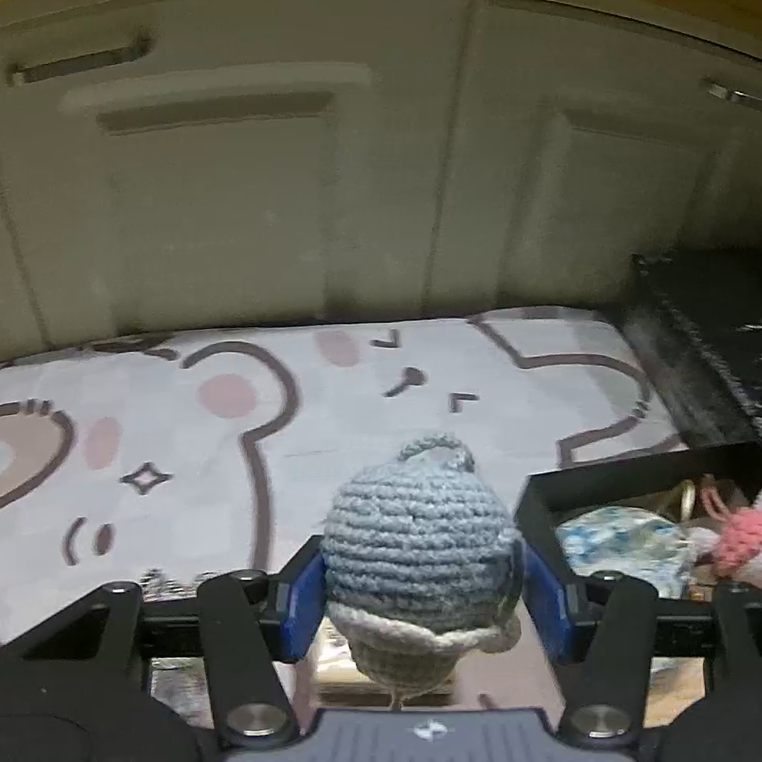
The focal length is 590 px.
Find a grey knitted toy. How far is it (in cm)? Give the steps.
Position in the image: (419, 547)
Opposite edges: (366, 470), (466, 652)
Apparent size = sqrt((466 - 366)^2 + (652 - 470)^2) = 208 px
Physical size: about 4.8 cm
Depth = focal length * physical size / apparent size = 590 * 4.8 / 208 = 13.6 cm
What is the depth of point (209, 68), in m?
0.318
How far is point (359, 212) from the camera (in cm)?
44.1
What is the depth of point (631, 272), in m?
0.530
